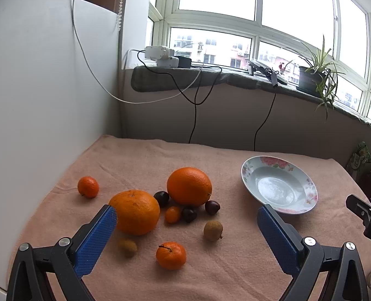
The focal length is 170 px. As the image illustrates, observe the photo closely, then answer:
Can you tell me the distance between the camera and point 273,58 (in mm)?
1089

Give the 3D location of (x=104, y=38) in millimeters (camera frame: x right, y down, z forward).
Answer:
(-225, -316, 353)

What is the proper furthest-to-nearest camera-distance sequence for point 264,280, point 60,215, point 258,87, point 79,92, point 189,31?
point 189,31 → point 258,87 → point 79,92 → point 60,215 → point 264,280

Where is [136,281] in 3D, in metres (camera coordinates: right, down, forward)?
(-0.059, 0.155, 0.148)

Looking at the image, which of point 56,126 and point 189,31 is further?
point 189,31

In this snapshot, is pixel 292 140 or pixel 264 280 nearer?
pixel 264 280

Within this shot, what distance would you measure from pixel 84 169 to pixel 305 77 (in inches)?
33.06

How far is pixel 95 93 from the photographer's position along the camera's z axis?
0.384 meters

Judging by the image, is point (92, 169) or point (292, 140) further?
point (292, 140)

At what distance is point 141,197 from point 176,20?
49.52 inches

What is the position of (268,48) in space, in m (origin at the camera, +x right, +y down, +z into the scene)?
(0.658, -0.833, 1.050)

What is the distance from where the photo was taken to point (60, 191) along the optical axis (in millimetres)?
250

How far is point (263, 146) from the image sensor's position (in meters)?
0.590

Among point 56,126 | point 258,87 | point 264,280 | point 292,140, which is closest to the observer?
point 264,280

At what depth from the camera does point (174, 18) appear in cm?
94.6

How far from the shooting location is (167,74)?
497 millimetres

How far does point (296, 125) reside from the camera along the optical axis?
546 millimetres

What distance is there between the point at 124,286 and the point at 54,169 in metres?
0.251

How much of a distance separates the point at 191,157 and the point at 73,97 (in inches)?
12.10

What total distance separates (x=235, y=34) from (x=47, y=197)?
4.627 feet

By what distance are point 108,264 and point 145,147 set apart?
0.298 m

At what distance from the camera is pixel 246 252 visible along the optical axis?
19.1 cm

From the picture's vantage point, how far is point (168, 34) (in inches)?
40.89
